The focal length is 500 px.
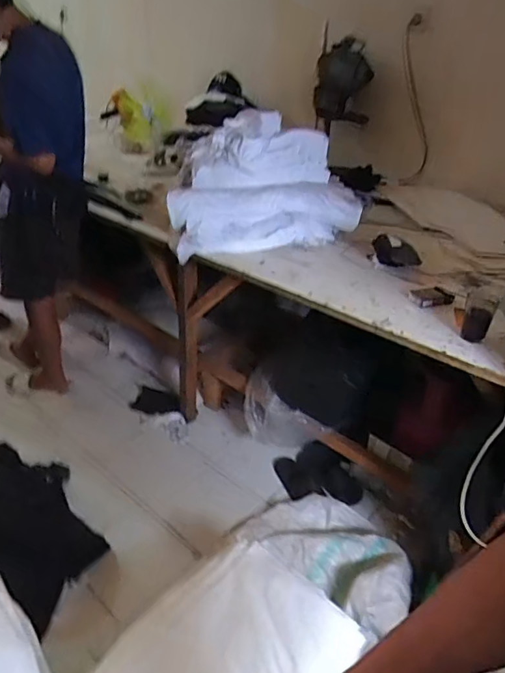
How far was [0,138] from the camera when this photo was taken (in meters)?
1.755

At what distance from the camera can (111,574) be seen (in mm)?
1479

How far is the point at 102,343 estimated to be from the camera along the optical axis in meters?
2.604

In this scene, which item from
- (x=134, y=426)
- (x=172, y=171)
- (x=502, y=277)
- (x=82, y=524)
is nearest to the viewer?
(x=502, y=277)

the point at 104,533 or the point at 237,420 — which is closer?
the point at 104,533

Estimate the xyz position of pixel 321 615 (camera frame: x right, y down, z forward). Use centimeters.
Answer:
(16.3, 66.4, 118.6)

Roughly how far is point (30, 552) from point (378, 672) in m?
1.271

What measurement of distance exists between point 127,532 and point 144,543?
0.073 meters

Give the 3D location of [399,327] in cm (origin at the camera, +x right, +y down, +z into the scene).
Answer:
(33.6, -2.1, 115.5)

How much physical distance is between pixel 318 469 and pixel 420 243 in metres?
0.887

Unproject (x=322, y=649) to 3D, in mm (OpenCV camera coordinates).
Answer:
(162, 725, 1152)

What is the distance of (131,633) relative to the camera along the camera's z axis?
3.795 ft

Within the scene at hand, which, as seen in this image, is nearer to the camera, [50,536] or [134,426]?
[50,536]

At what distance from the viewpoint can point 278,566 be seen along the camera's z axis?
1226mm

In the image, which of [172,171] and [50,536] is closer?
[50,536]

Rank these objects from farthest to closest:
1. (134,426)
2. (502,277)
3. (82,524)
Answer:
(134,426) > (82,524) > (502,277)

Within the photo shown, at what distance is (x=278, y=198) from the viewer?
1.585 m

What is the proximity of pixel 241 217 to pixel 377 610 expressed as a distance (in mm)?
1192

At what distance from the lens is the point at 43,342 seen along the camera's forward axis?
82.42 inches

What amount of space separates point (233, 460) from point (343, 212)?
1.012m

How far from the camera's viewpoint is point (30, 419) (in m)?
2.002

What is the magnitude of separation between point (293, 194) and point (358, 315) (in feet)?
1.803

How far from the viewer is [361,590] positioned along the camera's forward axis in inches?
52.63
